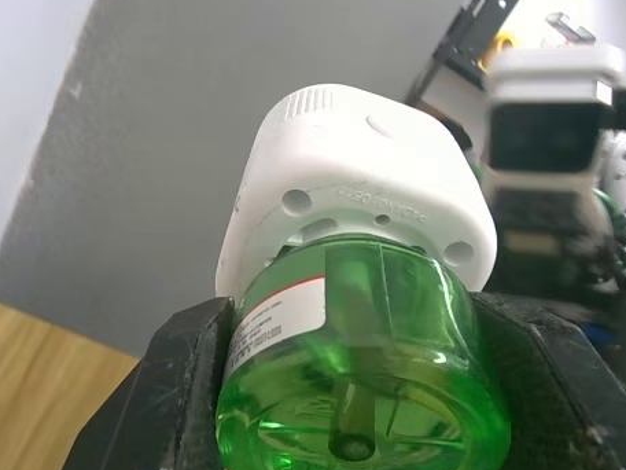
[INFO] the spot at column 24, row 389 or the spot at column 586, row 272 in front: spot at column 586, row 272
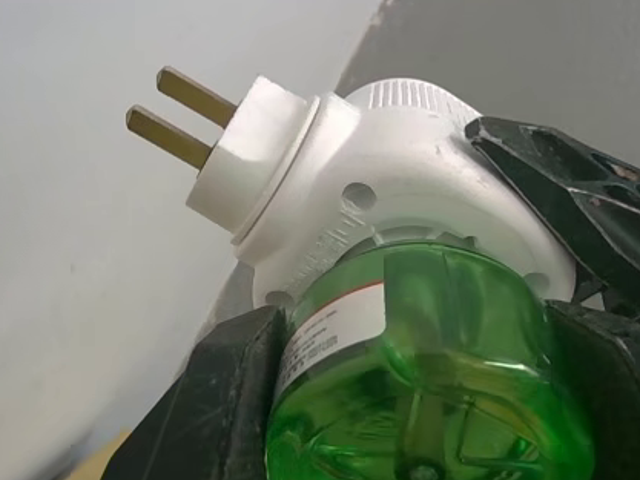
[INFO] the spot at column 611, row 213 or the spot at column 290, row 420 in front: spot at column 290, row 420
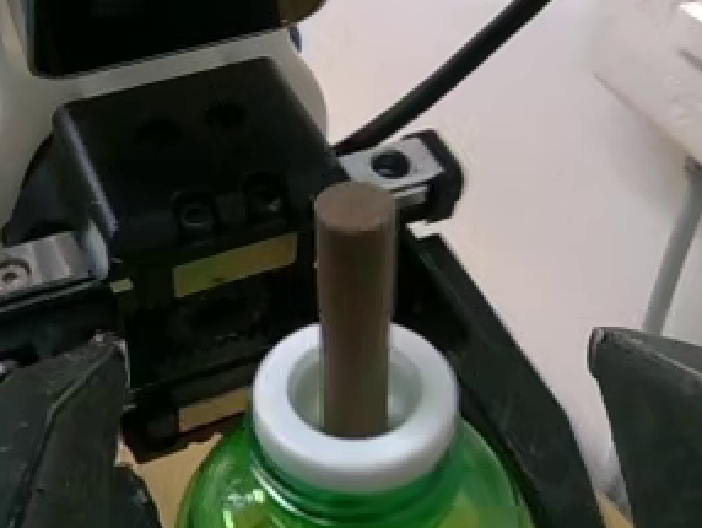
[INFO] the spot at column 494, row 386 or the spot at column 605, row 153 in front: spot at column 494, row 386
